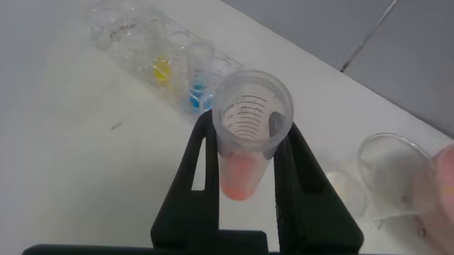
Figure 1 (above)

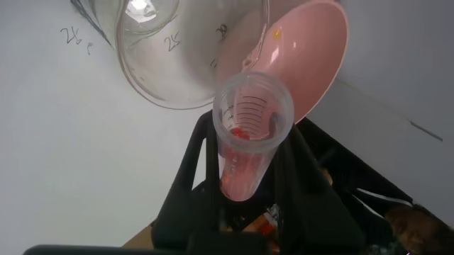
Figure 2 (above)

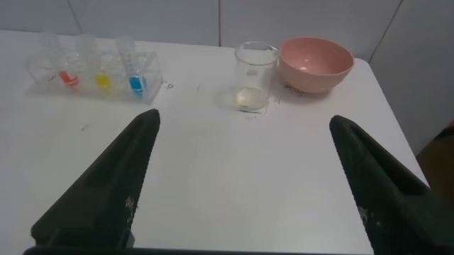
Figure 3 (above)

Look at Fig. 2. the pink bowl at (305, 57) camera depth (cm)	27.7
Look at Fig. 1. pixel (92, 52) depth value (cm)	39.2
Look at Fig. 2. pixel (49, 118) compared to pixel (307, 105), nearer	pixel (49, 118)
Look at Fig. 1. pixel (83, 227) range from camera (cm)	26.4
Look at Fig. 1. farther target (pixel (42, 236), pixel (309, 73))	pixel (309, 73)
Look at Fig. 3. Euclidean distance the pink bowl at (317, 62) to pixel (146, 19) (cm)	44.1
